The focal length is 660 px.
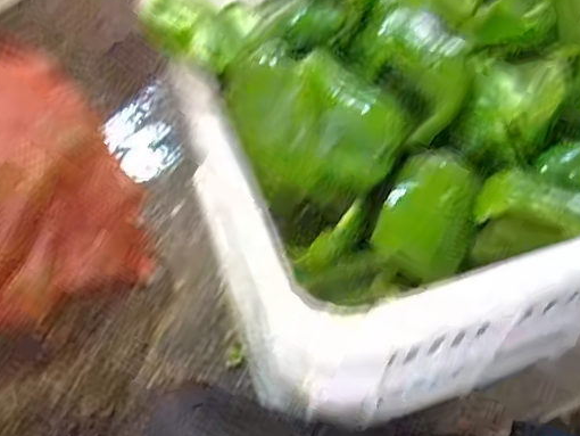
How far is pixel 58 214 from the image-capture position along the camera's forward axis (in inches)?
34.09

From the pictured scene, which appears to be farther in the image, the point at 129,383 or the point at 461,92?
the point at 129,383

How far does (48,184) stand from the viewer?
83.7 centimetres

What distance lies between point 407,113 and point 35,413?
70.2 centimetres

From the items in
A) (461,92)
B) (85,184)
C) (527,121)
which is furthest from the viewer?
(85,184)

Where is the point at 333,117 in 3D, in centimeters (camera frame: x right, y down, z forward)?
(2.6, -5.9, 38.9)

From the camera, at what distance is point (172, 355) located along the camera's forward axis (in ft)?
3.010

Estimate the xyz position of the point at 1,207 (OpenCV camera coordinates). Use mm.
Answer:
(-354, -13, 823)

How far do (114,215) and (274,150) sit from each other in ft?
1.829

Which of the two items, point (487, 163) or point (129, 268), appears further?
point (129, 268)

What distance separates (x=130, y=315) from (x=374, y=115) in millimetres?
617

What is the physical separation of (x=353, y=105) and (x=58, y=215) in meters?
0.588

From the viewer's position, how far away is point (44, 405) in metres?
0.880

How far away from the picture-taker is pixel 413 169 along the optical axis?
1.316ft

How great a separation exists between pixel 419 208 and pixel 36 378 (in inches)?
25.94

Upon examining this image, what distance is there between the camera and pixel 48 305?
88.3 centimetres

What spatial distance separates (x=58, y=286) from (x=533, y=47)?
2.194ft

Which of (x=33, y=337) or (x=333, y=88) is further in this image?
(x=33, y=337)

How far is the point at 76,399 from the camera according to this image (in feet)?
2.919

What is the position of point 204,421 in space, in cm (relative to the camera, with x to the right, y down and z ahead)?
(-11.5, 27.3, 91.0)

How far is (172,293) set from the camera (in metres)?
0.927

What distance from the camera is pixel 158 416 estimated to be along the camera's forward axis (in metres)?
0.908

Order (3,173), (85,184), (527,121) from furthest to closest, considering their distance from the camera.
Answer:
(85,184) → (3,173) → (527,121)
